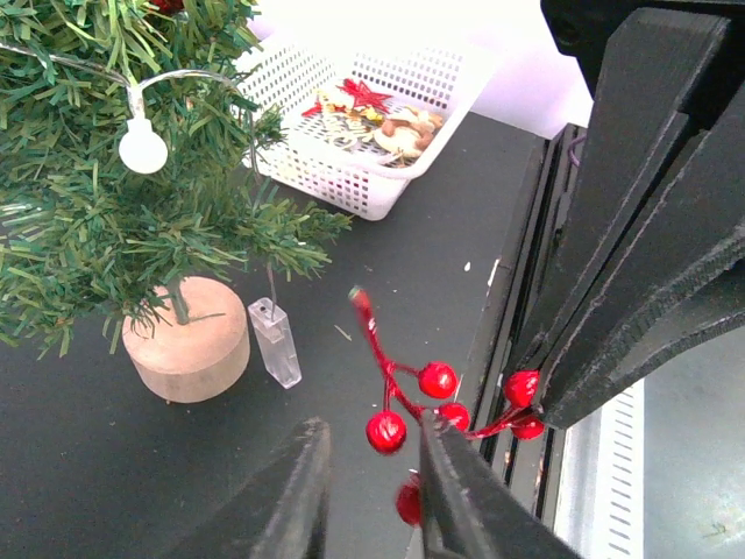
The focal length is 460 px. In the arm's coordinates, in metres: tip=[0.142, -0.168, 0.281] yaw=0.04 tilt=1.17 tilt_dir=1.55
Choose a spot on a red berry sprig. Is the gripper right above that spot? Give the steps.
Red berry sprig: pixel (438, 379)
Going straight down, the gripper lands at: (372, 456)
Error right in the picture ≈ 0.011 m
Error up in the picture ≈ 0.012 m
Picture right, in the arm's axes = (cos(yaw), sin(yaw)) = (cos(0.04), sin(0.04)) = (0.999, 0.040)
Picture up, in the arm's axes = (-sin(yaw), cos(yaw)) = (-0.040, 0.999)
Move = error right × picture right + error up × picture up = 0.011 × (0.999, 0.040) + 0.012 × (-0.040, 0.999) = (0.011, 0.012) m
New position = tip + move = (0.142, -0.168) + (0.011, 0.012) = (0.153, -0.156) m
Length of the move = √(0.011² + 0.012²) = 0.016 m
Lined up (within 0.02 m)? 0.016 < 0.02, so yes
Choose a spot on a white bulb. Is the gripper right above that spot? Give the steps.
White bulb: pixel (143, 150)
Going straight down, the gripper lands at: (372, 456)
Error right in the picture ≈ -0.082 m
Error up in the picture ≈ 0.099 m
Picture right, in the arm's axes = (cos(yaw), sin(yaw)) = (cos(0.04), sin(0.04)) = (0.999, 0.040)
Picture up, in the arm's axes = (-sin(yaw), cos(yaw)) = (-0.040, 0.999)
Move = error right × picture right + error up × picture up = -0.082 × (0.999, 0.040) + 0.099 × (-0.040, 0.999) = (-0.086, 0.096) m
New position = tip + move = (0.142, -0.168) + (-0.086, 0.096) = (0.056, -0.072) m
Length of the move = √((-0.086)² + 0.096²) = 0.129 m
Lined up (within 0.02 m)? 0.129 ≥ 0.02, so no
